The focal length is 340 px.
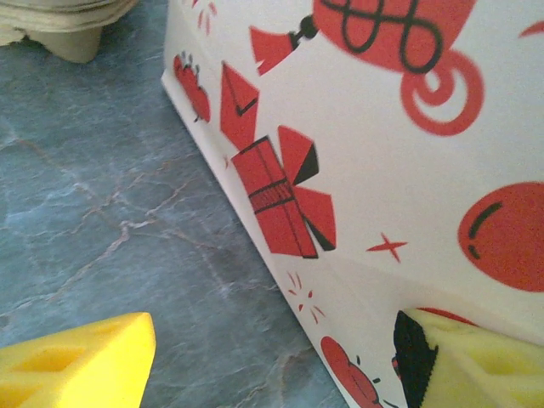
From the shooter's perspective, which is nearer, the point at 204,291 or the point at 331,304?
the point at 331,304

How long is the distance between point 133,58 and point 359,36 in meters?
0.156

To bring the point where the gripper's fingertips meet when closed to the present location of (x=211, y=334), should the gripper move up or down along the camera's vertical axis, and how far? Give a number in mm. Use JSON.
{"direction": "down", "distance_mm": 22}

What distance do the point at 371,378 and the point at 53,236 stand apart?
0.462ft

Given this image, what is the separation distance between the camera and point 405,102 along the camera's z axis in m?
0.074

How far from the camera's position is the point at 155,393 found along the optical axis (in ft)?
0.428

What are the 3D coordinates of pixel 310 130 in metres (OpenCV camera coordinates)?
(0.013, -0.022, 0.100)

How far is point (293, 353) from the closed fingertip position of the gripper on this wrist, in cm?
6.9

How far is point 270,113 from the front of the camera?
4.44 inches

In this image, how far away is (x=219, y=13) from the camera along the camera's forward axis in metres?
0.115

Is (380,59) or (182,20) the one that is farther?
(182,20)

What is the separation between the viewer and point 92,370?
2.59 inches

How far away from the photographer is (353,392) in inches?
5.55

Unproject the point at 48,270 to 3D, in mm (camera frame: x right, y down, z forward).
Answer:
(-90, 27, 136)

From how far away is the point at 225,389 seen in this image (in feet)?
0.454

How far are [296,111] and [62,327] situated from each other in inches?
4.75

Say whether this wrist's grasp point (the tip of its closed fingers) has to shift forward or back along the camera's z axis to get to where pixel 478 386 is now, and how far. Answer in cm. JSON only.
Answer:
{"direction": "back", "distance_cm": 3.7}

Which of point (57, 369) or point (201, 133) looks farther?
point (201, 133)

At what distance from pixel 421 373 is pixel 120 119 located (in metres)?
0.170

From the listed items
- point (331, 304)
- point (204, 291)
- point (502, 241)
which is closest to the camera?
point (502, 241)

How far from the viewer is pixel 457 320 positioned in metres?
0.081

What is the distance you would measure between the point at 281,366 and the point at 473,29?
5.53 inches

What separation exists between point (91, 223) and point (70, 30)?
81 mm

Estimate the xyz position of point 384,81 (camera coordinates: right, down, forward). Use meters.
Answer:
(0.027, -0.029, 0.077)

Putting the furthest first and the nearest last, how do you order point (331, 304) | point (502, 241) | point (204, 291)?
point (204, 291), point (331, 304), point (502, 241)

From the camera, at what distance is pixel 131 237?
151 millimetres

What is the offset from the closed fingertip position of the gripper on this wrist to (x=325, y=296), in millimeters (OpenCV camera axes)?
(20, 0, 32)
